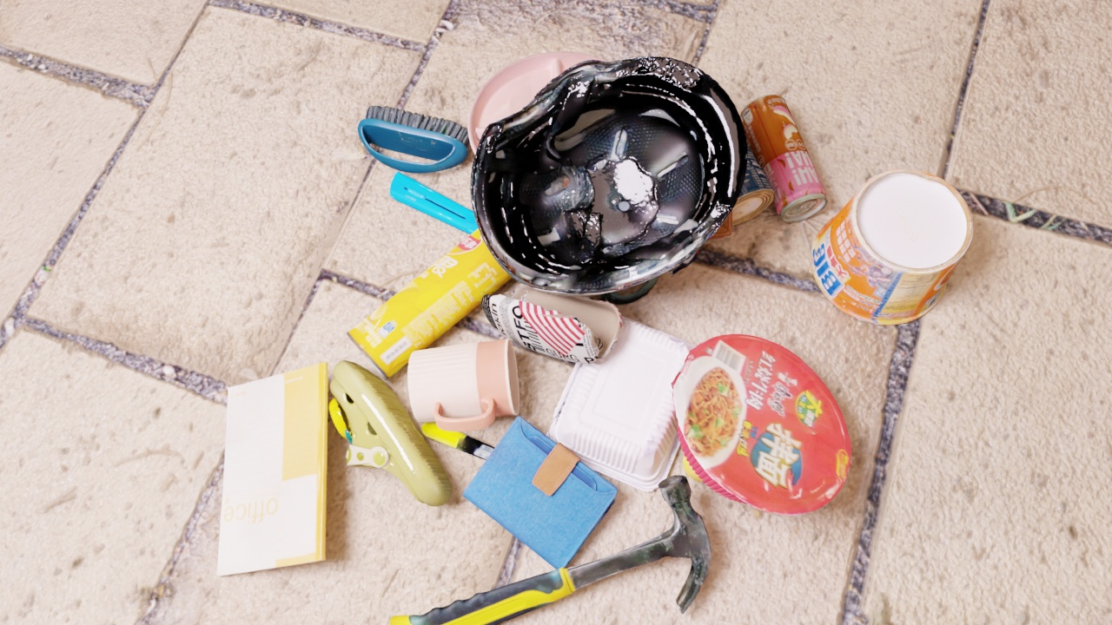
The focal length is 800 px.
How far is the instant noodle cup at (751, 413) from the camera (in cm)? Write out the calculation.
Endpoints: (760, 337), (760, 509)
Physical size ≈ 17.2 cm
Size in pixels = 509 - 337 = 172 px
Depth = focal length * physical size / size in pixels = 800 * 17.2 / 172 = 80.0 cm
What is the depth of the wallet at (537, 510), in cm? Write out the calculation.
Endpoints: (489, 456), (592, 531)
Physical size ≈ 13.1 cm
Size in pixels = sqrt((592 - 489)^2 + (531 - 456)^2) = 127 px
Depth = focal length * physical size / size in pixels = 800 * 13.1 / 127 = 82.5 cm
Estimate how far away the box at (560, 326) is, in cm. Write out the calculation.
Endpoints: (481, 306), (621, 325)
Physical size ≈ 15.3 cm
Size in pixels = sqrt((621 - 481)^2 + (325 - 306)^2) = 141 px
Depth = focal length * physical size / size in pixels = 800 * 15.3 / 141 = 86.8 cm
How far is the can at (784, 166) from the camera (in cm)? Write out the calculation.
Endpoints: (759, 97), (808, 218)
Physical size ≈ 15.3 cm
Size in pixels = sqrt((808 - 759)^2 + (218 - 97)^2) = 131 px
Depth = focal length * physical size / size in pixels = 800 * 15.3 / 131 = 93.4 cm
